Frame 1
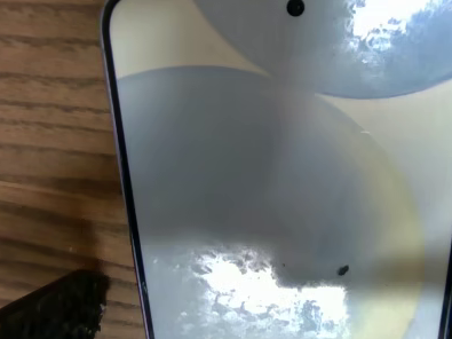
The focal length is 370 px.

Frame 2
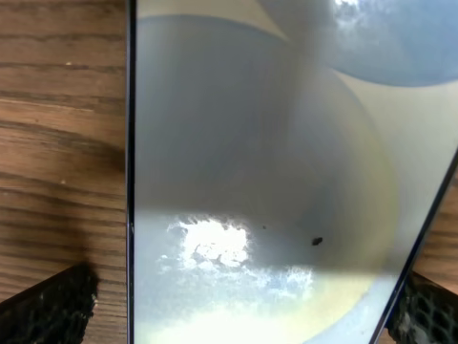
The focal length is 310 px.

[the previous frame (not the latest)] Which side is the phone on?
right
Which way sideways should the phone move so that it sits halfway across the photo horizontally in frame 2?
left
